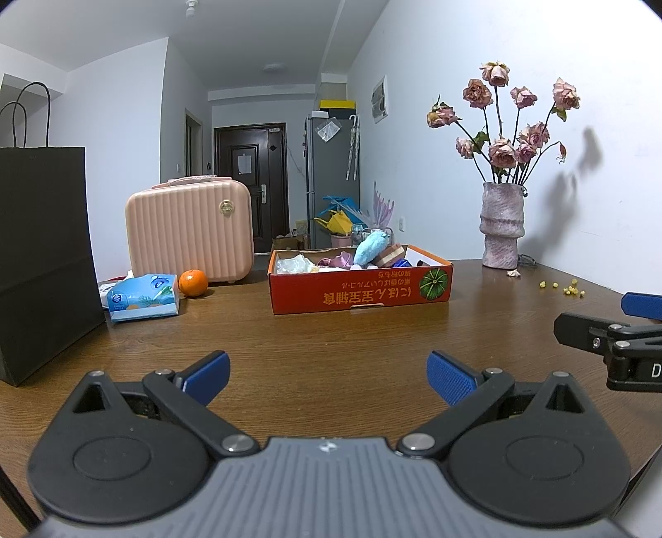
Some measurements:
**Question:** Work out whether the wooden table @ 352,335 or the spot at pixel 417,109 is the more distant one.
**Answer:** spot at pixel 417,109

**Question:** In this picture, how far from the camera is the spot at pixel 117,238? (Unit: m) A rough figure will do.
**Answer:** 2.5

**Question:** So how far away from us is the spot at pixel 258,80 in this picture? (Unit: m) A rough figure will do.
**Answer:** 3.8

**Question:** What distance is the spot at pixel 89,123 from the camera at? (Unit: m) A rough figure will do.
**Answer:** 2.1

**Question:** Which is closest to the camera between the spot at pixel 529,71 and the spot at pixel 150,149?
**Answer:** spot at pixel 529,71

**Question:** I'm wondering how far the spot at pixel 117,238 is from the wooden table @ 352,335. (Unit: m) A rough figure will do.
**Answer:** 3.0

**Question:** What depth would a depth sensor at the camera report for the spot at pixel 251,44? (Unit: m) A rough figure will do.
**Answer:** 2.6

